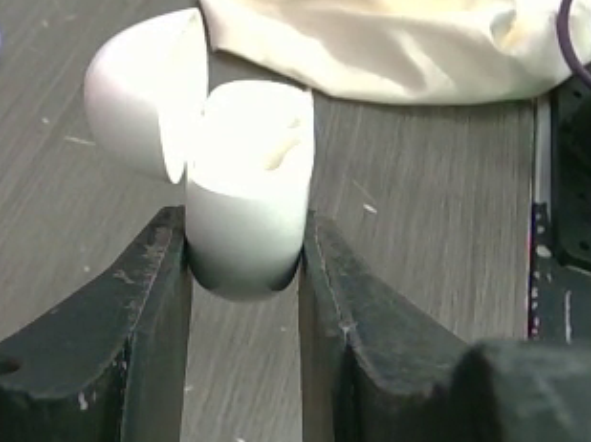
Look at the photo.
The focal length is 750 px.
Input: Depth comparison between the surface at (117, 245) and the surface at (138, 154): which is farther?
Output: surface at (117, 245)
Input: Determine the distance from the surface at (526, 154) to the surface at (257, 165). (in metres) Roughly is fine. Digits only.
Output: 0.41
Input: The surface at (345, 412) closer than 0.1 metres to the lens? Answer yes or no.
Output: yes
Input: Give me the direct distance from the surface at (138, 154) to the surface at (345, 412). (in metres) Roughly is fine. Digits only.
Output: 0.06
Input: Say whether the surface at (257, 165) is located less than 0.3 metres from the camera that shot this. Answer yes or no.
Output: yes
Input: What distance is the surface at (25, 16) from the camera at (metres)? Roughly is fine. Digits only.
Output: 0.47
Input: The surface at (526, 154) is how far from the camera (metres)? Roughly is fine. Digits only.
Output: 0.50
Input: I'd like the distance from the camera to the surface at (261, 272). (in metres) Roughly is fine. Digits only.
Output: 0.12
